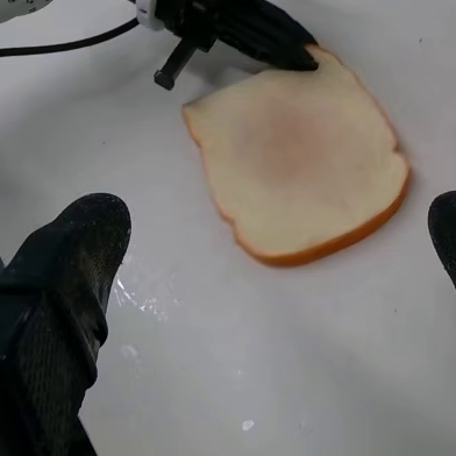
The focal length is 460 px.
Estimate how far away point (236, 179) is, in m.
0.26
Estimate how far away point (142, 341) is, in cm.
23.4
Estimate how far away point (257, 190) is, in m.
0.25
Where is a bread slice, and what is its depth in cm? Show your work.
Pixel: (306, 171)
Endpoints: (214, 199), (387, 120)
Apparent size = sqrt((387 - 214)**2 + (199 - 120)**2) = 190 px
Physical size ~ 10.3 cm
Depth = focal length * physical size / apparent size = 460 * 10.3 / 190 = 24.9 cm
